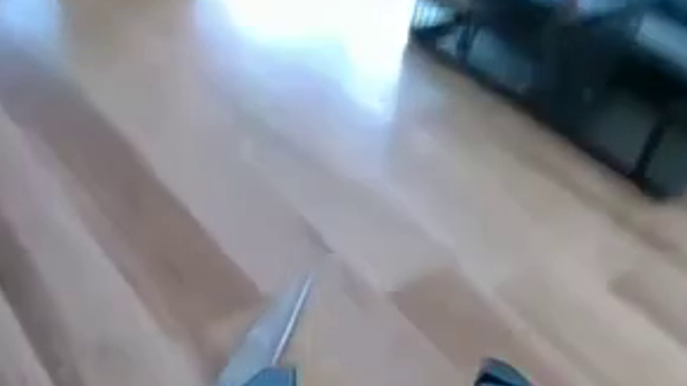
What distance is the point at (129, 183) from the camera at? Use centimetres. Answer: 35.5 centimetres
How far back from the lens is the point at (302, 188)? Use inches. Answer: 14.7 inches
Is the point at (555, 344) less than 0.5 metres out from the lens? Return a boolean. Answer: true
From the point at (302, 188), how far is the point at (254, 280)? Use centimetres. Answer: 7.2 centimetres
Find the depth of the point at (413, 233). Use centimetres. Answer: 35.4 centimetres
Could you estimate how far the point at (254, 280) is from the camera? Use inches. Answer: 12.3 inches
